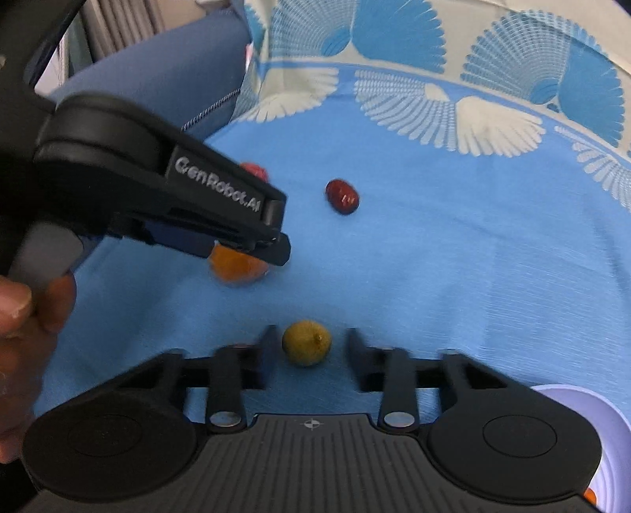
Tell me if the surface at (462, 380) is nearer to the camera than 3 cm. (Y/N) N.
Compare the surface at (385, 206) with the surface at (190, 303): which one is closer to the camera? The surface at (190, 303).
Compute the norm of the vector from the surface at (364, 362) to the surface at (462, 380). Use cm. Roughly is fine. 4 cm.
By how much does the camera's distance to the surface at (389, 60) exceed its distance to the surface at (364, 362) in cm? Roughly is fine. 24 cm.
Ranking the surface at (447, 100) and the surface at (496, 232) by distance from the camera, which comes out farther? The surface at (447, 100).
